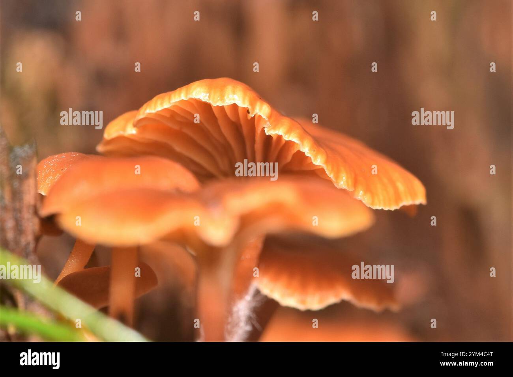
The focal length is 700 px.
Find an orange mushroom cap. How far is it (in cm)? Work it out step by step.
Pixel: (258, 142)
Edge pixels: (117, 119), (420, 183)
Apparent size = √((420 - 117)² + (183 - 119)²) = 310 px
Actual size ≈ 3.2 cm
Distance from the camera = focal length · actual size / apparent size = 700 · 3.2 / 310 = 7.2 cm
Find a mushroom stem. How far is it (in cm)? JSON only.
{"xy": [214, 292], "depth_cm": 6.5}
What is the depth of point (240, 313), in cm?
7.4
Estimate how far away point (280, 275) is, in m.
0.077
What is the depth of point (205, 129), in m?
0.074
